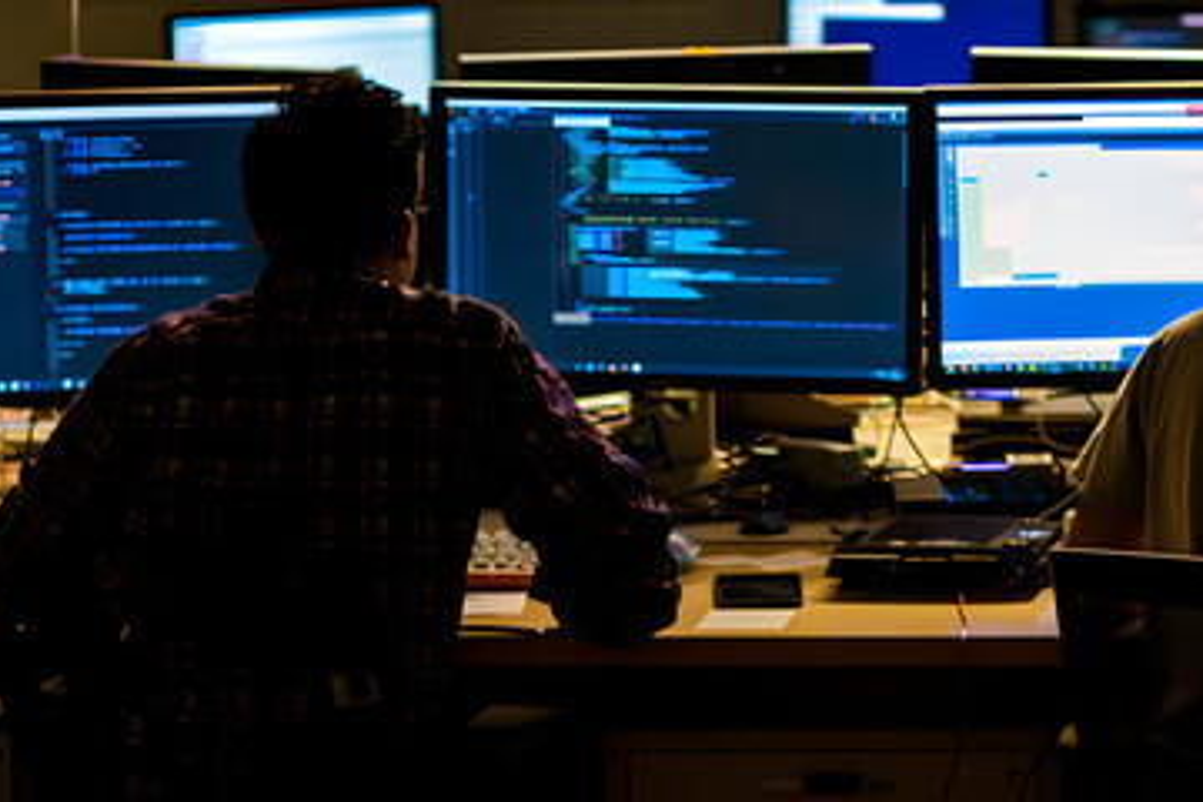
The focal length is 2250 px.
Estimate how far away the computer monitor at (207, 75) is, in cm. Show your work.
Edges: (39, 73), (336, 73)
Real size ≈ 40.2 cm
Apparent size = 336 - 39 = 297 px
Distance = focal length * real size / apparent size = 2250 * 40.2 / 297 = 304.5 cm
